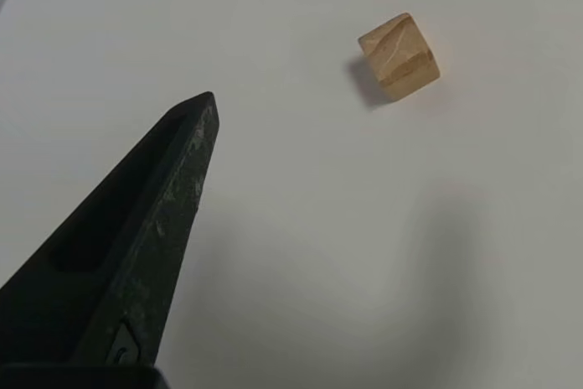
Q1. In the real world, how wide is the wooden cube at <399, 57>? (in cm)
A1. Somewhere near 2.7 cm.

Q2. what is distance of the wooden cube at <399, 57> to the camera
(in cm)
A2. The wooden cube at <399, 57> sits about 22.3 cm away.

